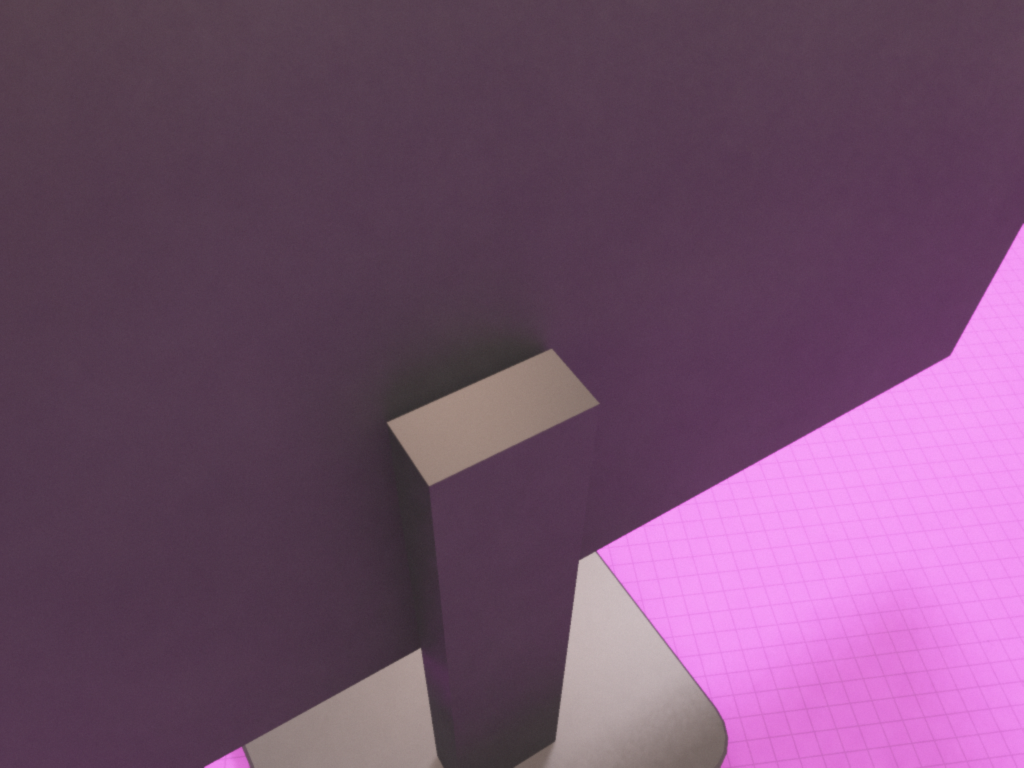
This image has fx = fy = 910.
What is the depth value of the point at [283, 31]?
16.4cm

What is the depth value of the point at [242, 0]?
15.6cm

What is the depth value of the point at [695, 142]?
24.7cm

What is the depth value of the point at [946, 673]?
50.0cm

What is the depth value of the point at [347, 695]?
47.8cm

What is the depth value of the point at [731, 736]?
47.6cm

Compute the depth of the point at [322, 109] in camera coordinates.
17.9cm

